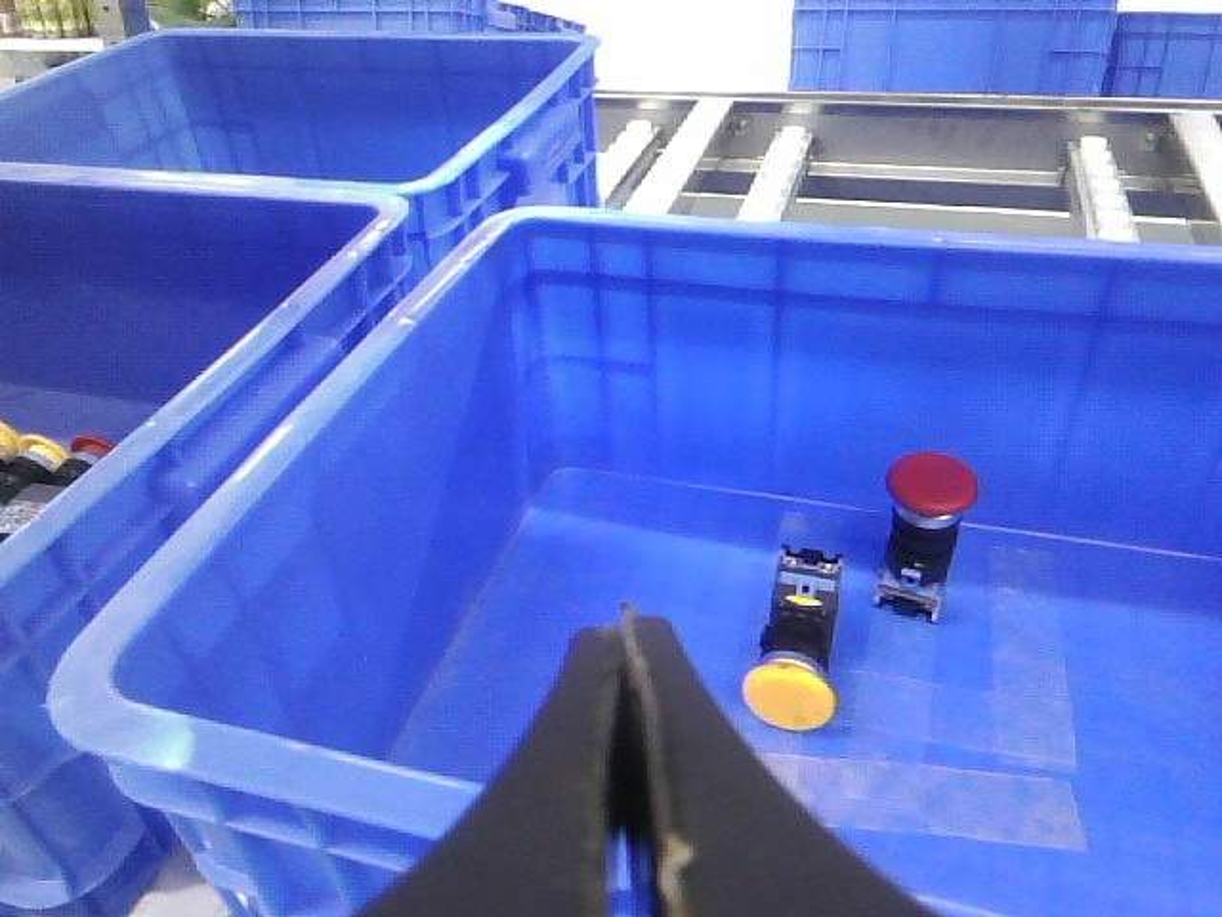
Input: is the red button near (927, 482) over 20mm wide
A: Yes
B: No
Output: A: Yes
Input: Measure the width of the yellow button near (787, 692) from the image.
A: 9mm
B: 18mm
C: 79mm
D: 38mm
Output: D: 38mm
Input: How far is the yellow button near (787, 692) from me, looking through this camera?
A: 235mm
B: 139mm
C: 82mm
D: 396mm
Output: D: 396mm
